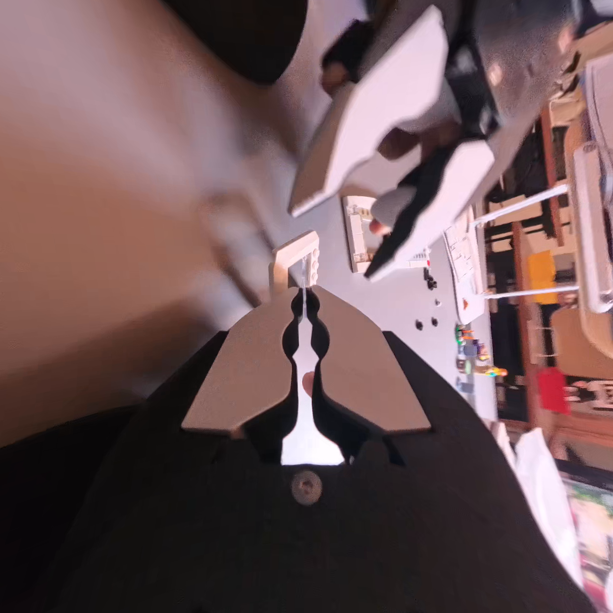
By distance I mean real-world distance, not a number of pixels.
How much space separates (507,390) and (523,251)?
78.3 cm

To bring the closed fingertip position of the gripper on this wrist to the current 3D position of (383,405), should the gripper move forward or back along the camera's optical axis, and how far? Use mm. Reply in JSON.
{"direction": "back", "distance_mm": 75}

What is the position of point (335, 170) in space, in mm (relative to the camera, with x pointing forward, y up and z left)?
(112, 59, -13)

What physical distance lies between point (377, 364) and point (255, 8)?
7.85 inches

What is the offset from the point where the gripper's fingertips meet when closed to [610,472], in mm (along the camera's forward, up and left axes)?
(536, -447, -805)

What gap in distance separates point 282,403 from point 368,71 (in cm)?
12.4

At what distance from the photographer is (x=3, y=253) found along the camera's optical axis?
0.08 meters

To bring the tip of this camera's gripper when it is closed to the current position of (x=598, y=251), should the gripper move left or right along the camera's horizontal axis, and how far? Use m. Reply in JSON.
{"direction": "right", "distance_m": 0.350}

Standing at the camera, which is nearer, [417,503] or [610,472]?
[417,503]

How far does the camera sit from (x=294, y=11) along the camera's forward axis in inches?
6.52

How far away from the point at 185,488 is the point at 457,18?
181 mm

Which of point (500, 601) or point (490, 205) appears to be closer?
point (500, 601)

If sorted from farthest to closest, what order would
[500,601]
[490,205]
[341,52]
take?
[490,205] > [341,52] > [500,601]

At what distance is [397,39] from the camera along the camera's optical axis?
0.10 m

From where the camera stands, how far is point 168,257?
0.12 metres

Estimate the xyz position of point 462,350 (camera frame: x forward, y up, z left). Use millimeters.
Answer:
(400, -69, -242)

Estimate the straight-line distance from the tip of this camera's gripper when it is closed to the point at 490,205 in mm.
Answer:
3610

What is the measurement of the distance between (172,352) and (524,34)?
0.21 m

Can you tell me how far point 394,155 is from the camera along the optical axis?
6.92 inches

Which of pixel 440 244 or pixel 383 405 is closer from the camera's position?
pixel 383 405

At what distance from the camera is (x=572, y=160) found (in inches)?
13.28

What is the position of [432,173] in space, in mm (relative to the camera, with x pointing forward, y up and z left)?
(139, 72, -68)

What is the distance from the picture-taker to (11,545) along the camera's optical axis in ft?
0.22

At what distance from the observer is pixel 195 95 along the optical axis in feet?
0.44

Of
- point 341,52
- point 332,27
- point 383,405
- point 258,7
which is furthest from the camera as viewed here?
point 332,27

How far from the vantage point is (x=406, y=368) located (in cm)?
8.0

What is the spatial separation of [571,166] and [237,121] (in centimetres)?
43.9
